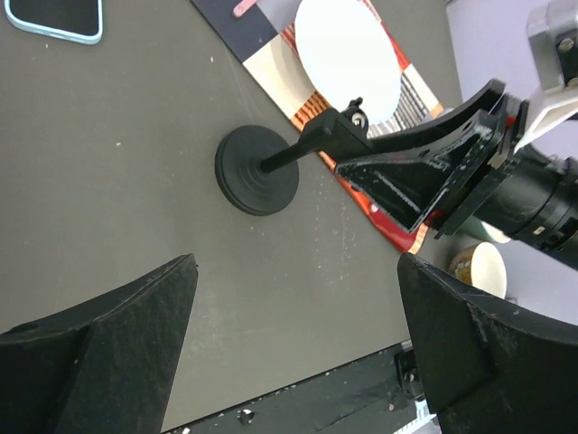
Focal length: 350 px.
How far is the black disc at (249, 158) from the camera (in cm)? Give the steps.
Actual size ≈ 11.0 cm
Edge pixels: (235, 129), (277, 211)
Size in pixels = sqrt((277 - 235)^2 + (211 - 129)^2) = 92 px
Depth = focal length * actual size / size in pixels = 350 * 11.0 / 92 = 41.8 cm
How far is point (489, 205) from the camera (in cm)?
23.5
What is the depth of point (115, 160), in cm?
34.8
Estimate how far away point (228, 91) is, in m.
0.434
